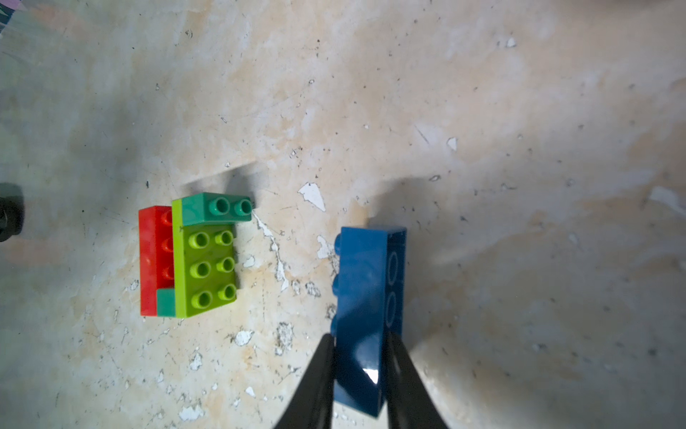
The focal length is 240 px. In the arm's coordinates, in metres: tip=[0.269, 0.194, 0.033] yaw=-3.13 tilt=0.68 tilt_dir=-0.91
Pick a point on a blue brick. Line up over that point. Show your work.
Blue brick: pixel (365, 282)
Where the gripper would land: (355, 346)
Error right in the picture ≈ 0.007 m
Error up in the picture ≈ 0.026 m
Picture right, in the arm's axes = (cos(yaw), sin(yaw)) = (cos(-3.13), sin(-3.13)) = (-1.000, -0.012)
Picture up, in the arm's axes = (-sin(yaw), cos(yaw)) = (0.012, -1.000)
Move = error right × picture right + error up × picture up = 0.007 × (-1.000, -0.012) + 0.026 × (0.012, -1.000) = (-0.007, -0.026) m
Target = tip + move = (0.269, 0.194) + (-0.007, -0.026) = (0.262, 0.168) m
Distance to move = √((-0.007)² + (-0.026)²) = 0.027 m
Lined up already (within 0.02 m)? 0.027 ≥ 0.02, so no
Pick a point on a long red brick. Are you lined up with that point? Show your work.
Long red brick: pixel (150, 260)
Where the gripper would land: (355, 346)
Error right in the picture ≈ -0.134 m
Error up in the picture ≈ 0.025 m
Picture right, in the arm's axes = (cos(yaw), sin(yaw)) = (cos(-3.13), sin(-3.13)) = (-1.000, -0.012)
Picture up, in the arm's axes = (-sin(yaw), cos(yaw)) = (0.012, -1.000)
Move = error right × picture right + error up × picture up = -0.134 × (-1.000, -0.012) + 0.025 × (0.012, -1.000) = (0.134, -0.023) m
Target = tip + move = (0.269, 0.194) + (0.134, -0.023) = (0.403, 0.171) m
Distance to move = √(0.134² + (-0.023)²) = 0.136 m
Lined up (within 0.02 m)? 0.136 ≥ 0.02, so no
